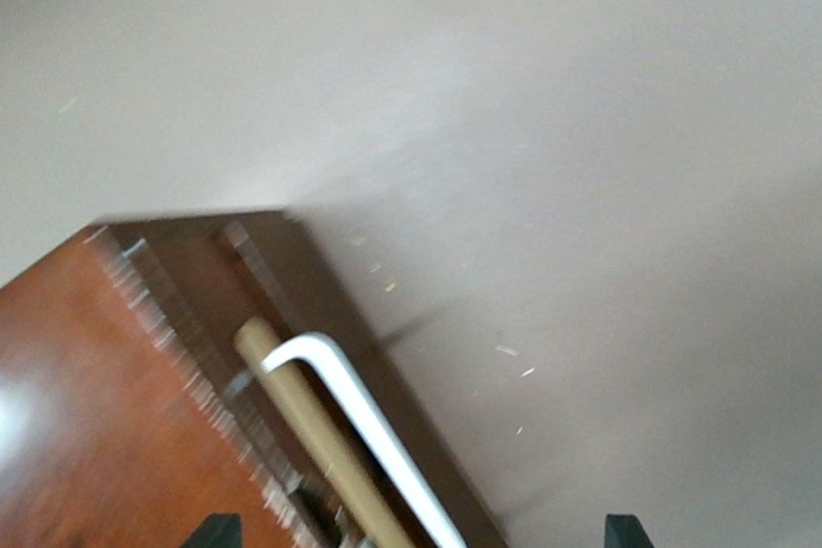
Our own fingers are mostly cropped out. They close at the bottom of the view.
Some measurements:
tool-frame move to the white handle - left: 66 mm; up: 22 mm; forward: 155 mm
